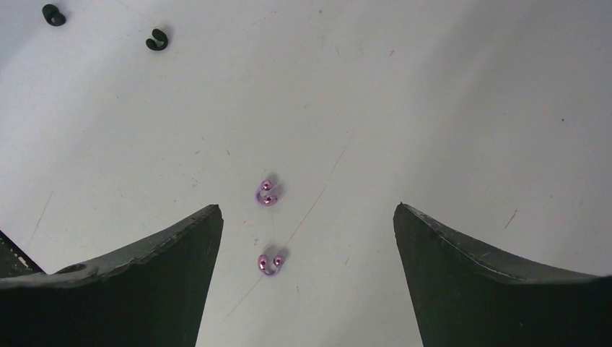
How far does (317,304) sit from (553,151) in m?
0.327

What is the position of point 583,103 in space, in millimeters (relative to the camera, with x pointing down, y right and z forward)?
(-85, 328, 366)

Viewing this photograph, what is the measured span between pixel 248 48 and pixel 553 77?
374 millimetres

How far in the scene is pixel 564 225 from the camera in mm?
348

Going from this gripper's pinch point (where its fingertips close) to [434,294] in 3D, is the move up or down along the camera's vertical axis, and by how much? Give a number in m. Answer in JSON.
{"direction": "down", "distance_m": 0.022}

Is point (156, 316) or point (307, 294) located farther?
point (307, 294)

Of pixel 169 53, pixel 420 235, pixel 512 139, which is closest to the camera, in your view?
pixel 420 235

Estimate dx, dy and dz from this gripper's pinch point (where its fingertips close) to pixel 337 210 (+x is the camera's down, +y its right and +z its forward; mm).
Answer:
(24, 34, 208)

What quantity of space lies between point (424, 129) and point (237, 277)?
0.908 ft

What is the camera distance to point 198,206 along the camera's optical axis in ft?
1.191

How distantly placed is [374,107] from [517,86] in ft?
0.572

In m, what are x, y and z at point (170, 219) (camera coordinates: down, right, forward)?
(0.052, -0.161, 0.362)

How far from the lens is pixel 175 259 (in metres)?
0.097

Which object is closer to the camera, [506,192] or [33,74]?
[506,192]

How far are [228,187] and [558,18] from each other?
0.456 metres

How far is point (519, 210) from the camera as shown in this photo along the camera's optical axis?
35.2cm

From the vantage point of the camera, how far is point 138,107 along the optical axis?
1.251 ft

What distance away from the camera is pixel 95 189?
369mm

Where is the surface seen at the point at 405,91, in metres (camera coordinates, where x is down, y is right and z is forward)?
(-0.101, 0.117, 0.374)

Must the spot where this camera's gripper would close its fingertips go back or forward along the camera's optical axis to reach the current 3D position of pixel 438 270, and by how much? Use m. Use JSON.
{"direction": "back", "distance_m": 0.050}

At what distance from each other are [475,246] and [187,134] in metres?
0.351

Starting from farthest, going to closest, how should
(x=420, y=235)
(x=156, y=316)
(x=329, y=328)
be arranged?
(x=329, y=328) > (x=420, y=235) > (x=156, y=316)

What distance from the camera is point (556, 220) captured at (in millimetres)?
349

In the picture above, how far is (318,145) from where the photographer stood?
1.209 feet

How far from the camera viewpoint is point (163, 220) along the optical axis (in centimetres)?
36.2

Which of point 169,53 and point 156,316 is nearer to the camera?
point 156,316

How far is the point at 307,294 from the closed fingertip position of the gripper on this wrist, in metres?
0.229
